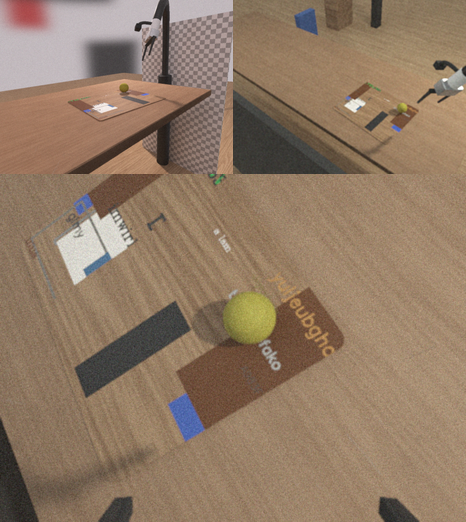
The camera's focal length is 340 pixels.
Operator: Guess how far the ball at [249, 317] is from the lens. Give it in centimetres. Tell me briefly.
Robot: 25.1 centimetres or so.
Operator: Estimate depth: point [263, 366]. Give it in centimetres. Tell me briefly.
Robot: Its depth is about 28.2 centimetres.
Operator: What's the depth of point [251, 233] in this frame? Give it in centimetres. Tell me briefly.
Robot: It's about 31.2 centimetres away.
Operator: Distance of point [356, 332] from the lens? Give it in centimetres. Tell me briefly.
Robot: Estimated at 27.0 centimetres.
